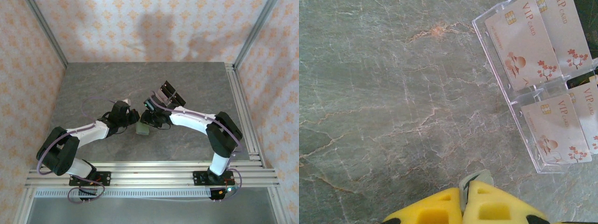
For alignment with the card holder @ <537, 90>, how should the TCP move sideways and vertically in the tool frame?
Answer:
Right by 8cm; up by 0cm.
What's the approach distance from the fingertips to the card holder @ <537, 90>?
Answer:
15cm.
